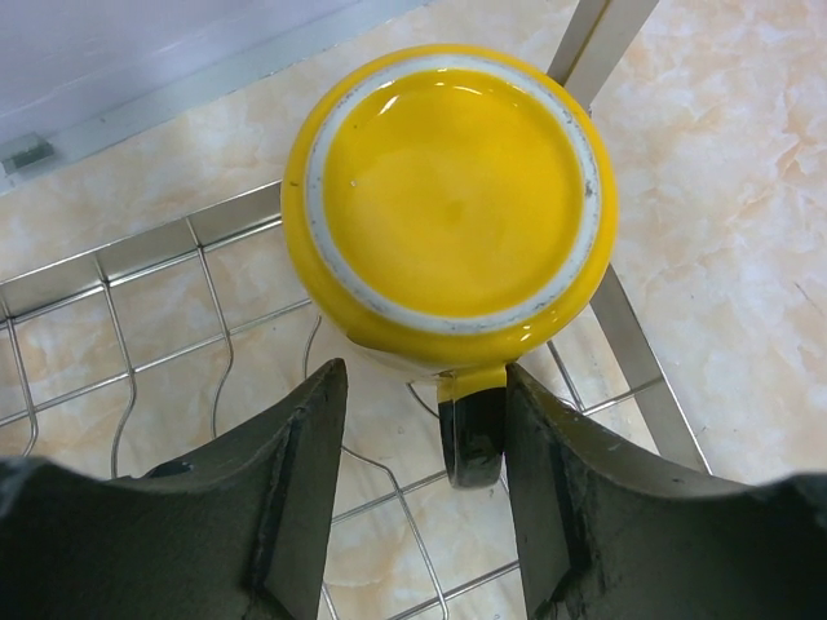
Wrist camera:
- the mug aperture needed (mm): 80
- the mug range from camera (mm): 126
